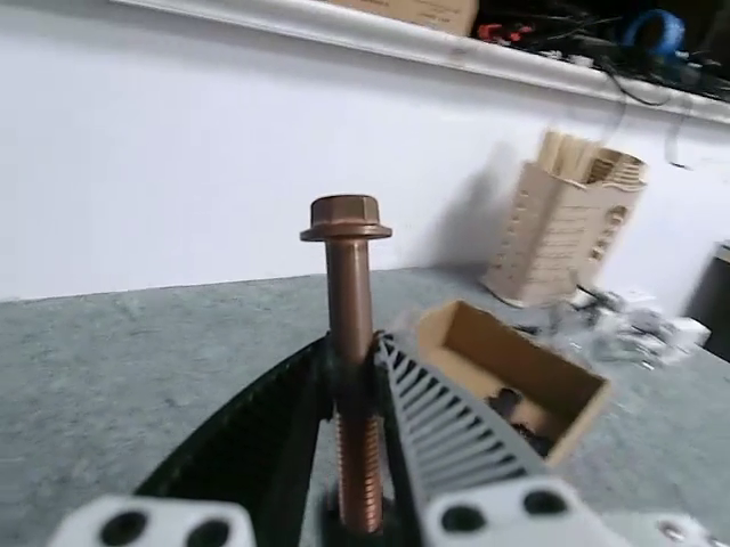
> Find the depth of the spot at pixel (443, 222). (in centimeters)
Its depth is about 63.6 cm.
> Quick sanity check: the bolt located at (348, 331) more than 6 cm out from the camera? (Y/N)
Y.
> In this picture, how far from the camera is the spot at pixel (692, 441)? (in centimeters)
Around 43.6 cm.
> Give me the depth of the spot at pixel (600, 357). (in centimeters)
The depth is 51.9 cm.
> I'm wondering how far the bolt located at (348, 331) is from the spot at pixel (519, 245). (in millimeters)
The distance is about 508 mm.
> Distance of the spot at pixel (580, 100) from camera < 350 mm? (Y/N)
N.
